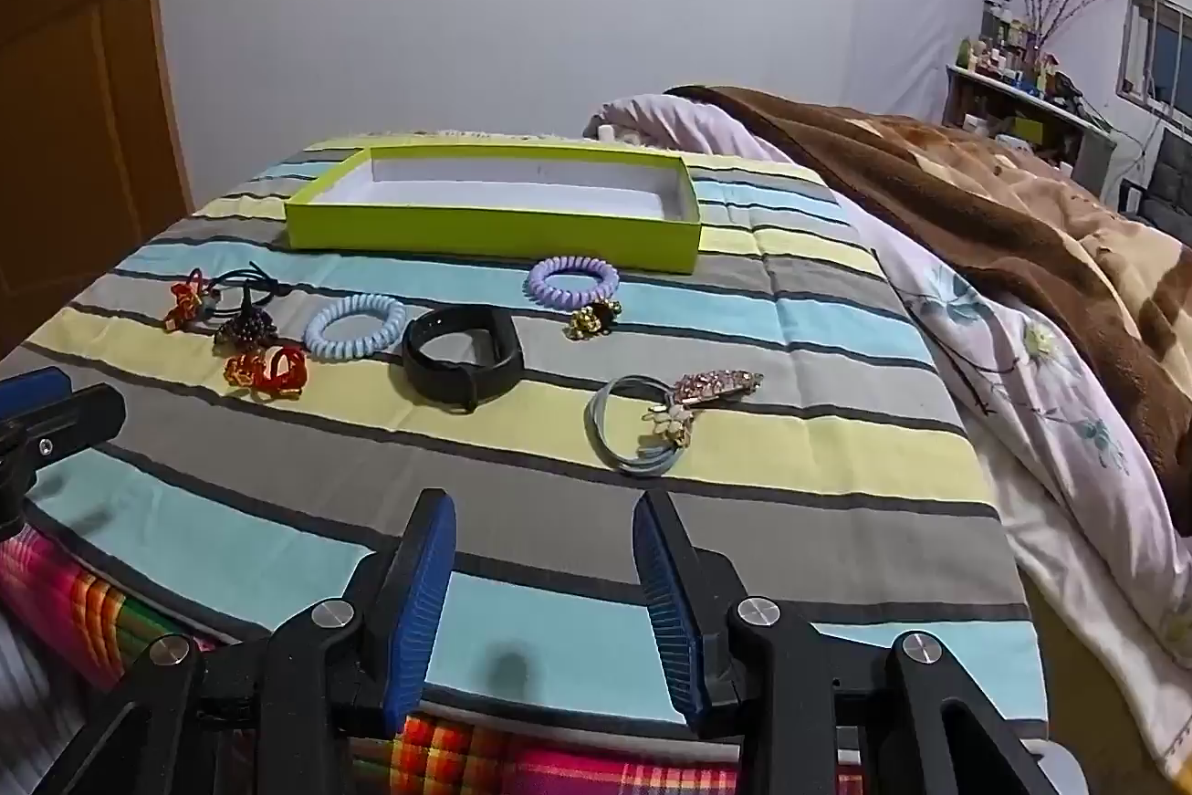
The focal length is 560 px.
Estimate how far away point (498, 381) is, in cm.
23.9
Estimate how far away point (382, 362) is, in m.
0.262
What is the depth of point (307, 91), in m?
1.208
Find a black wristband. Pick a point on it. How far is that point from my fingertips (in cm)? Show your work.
Where the fingertips would meet: pixel (544, 520), depth ≈ 12.9 cm
Black wristband: pixel (465, 384), depth ≈ 23.3 cm
Ahead = object depth - fingertip depth = 23.3 - 12.9 = 10.4 cm
Right of the fingertips ≈ -3.2 cm
Down from the fingertips ≈ -2.9 cm
Total distance = √(ahead² + right² + down²) = √(10.4² + (-3.2)² + (-2.9)²) = 11.3 cm
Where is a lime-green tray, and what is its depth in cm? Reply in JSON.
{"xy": [414, 187], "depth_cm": 45.8}
